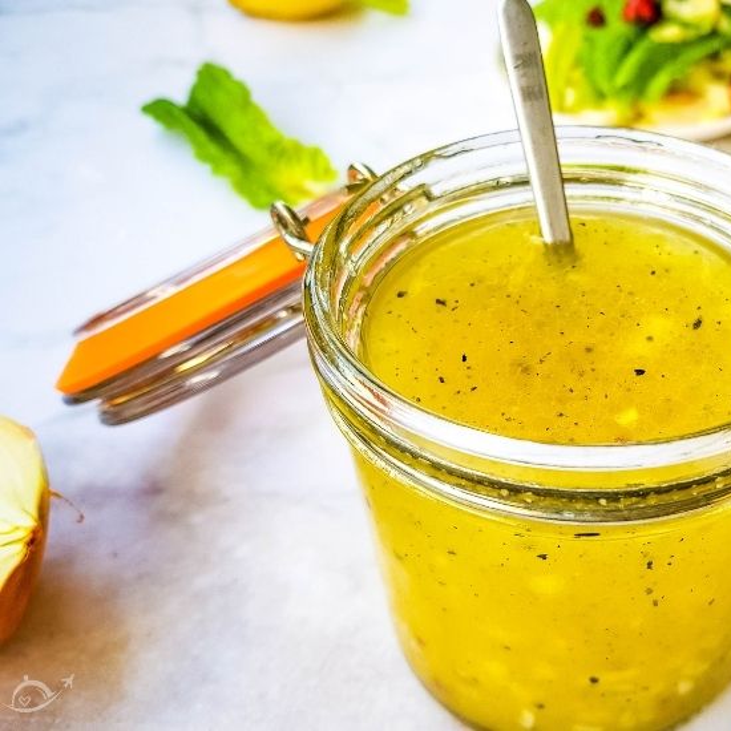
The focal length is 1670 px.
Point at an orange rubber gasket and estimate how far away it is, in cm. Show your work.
Position in the image: (185, 313)
Opposite edges: (57, 384), (339, 209)
Size in pixels = sqrt((339 - 57)**2 + (384 - 209)**2) = 332 px
Physical size ~ 7.2 cm
Depth = focal length * physical size / size in pixels = 1670 * 7.2 / 332 = 36.2 cm
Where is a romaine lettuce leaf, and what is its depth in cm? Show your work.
Position in the image: (243, 141)
Opposite edges: (157, 99), (318, 193)
Size in pixels = sqrt((318 - 157)**2 + (193 - 99)**2) = 186 px
Physical size ~ 5.2 cm
Depth = focal length * physical size / size in pixels = 1670 * 5.2 / 186 = 46.7 cm
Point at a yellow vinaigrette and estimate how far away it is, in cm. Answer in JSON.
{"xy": [578, 334], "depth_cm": 30.3}
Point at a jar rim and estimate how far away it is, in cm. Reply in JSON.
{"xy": [554, 453], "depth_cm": 26.5}
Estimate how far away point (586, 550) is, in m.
0.28
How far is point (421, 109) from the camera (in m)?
0.51
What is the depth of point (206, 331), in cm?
36.2
